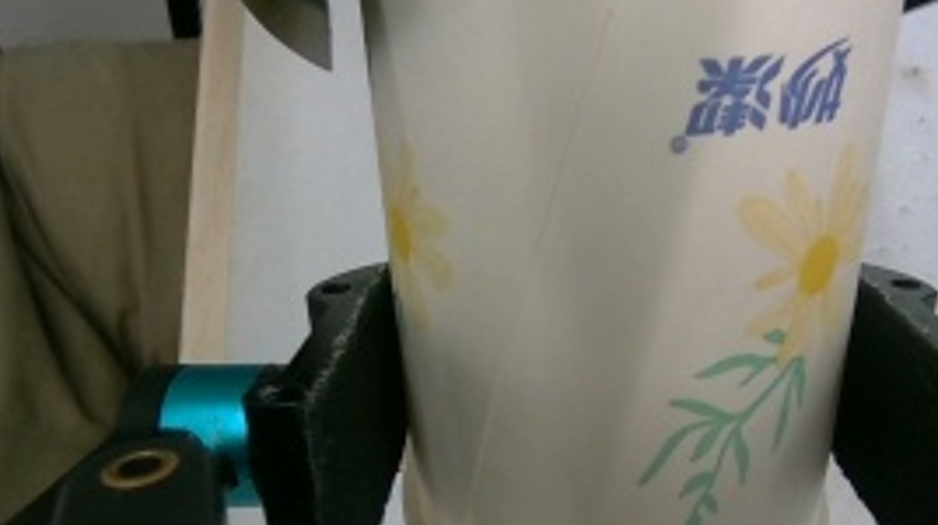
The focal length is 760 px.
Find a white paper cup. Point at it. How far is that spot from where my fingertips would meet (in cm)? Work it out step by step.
Where the fingertips would meet: at (612, 404), depth ≈ 11.2 cm
White paper cup: at (600, 292), depth ≈ 7.6 cm
Forward = object depth - fingertip depth = 7.6 - 11.2 = -3.6 cm
Right of the fingertips ≈ -0.4 cm
Down from the fingertips ≈ -1.3 cm
Total distance = sqrt(forward^2 + right^2 + down^2) = sqrt((-3.6)^2 + (-0.4)^2 + (-1.3)^2) = 3.8 cm
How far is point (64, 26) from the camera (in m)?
0.928
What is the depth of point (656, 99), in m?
0.067
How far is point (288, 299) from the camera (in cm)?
20.6
